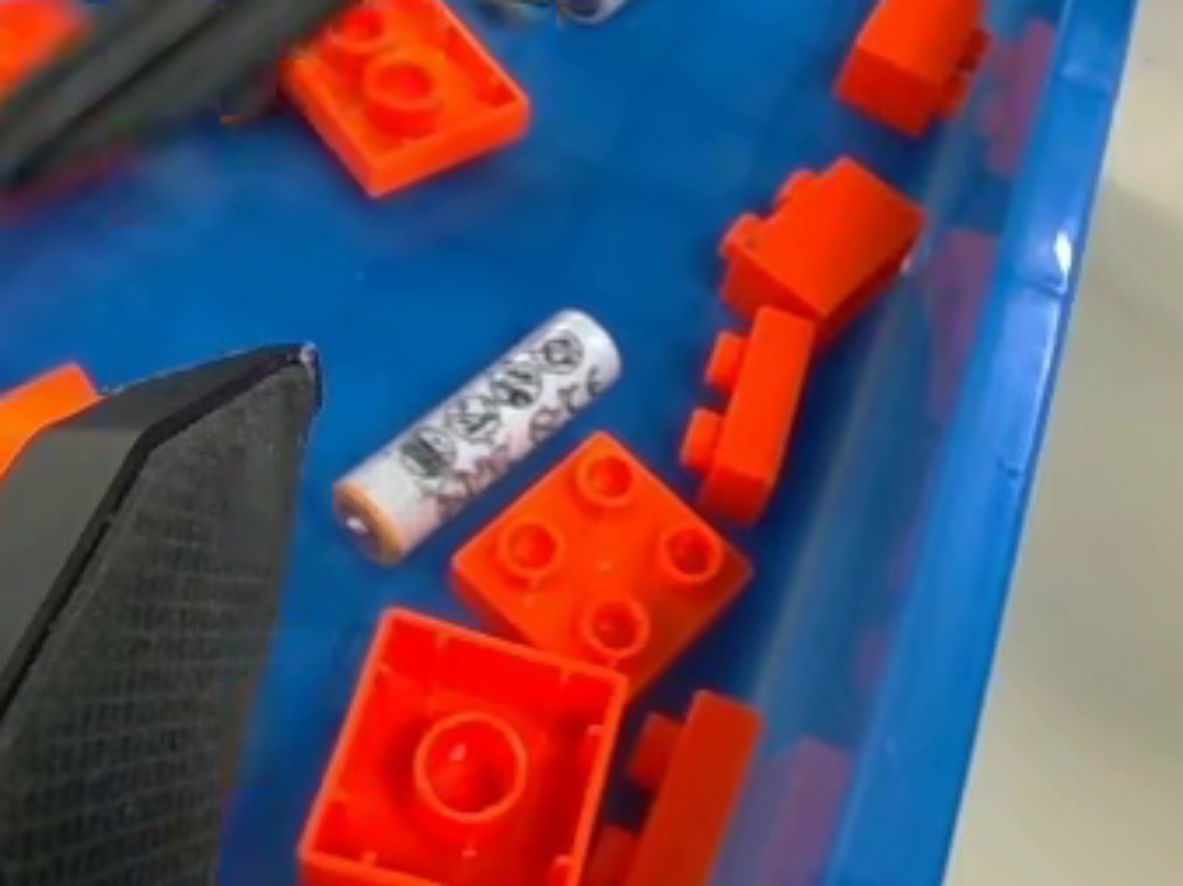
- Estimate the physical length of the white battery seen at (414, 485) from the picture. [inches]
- 1.8 in.
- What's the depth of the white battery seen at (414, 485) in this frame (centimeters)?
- 18.3 cm.
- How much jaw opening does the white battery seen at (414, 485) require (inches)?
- 0.5 in.
